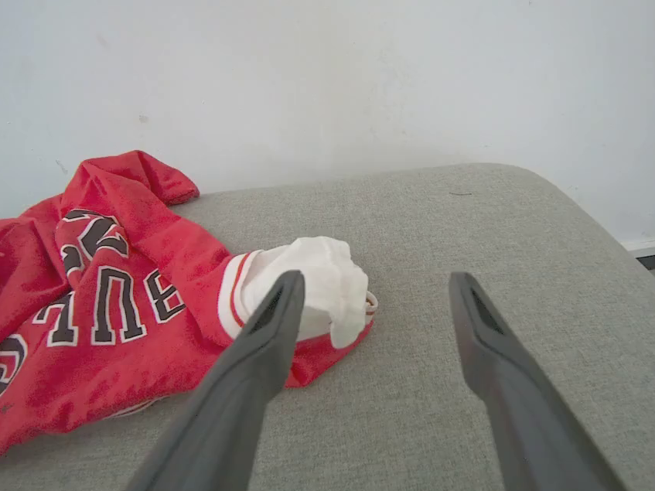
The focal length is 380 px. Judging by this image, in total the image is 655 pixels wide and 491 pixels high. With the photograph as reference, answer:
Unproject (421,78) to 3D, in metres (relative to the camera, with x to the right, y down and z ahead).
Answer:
(0.112, -0.203, 0.446)

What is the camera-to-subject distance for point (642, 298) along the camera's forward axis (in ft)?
0.774

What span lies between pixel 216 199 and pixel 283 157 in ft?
0.489

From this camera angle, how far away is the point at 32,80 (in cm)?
44.2

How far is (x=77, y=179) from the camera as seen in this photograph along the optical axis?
0.349 metres

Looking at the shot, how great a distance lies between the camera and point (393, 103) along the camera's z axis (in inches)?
18.37

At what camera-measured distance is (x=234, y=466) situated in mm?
68

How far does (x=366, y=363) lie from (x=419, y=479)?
0.063 metres

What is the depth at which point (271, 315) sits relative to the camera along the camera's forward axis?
9.6 centimetres

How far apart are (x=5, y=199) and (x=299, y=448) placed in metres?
0.561

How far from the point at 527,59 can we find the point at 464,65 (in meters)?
0.081

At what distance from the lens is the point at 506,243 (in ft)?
0.937

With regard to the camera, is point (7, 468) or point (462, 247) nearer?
point (7, 468)

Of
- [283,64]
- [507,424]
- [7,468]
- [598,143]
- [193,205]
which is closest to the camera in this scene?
[507,424]

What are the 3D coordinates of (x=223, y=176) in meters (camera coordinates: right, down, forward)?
(-0.138, -0.092, 0.525)

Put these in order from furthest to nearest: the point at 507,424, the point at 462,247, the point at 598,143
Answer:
the point at 598,143 > the point at 462,247 > the point at 507,424

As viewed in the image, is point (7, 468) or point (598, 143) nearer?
point (7, 468)

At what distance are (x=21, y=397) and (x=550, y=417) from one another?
8.38 inches

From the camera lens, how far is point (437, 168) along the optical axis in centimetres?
41.1

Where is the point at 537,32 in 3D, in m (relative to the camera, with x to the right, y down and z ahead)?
(0.245, -0.252, 0.411)

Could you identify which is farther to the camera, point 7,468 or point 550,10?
point 550,10

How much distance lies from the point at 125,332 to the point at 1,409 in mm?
61

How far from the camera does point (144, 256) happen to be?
293 millimetres
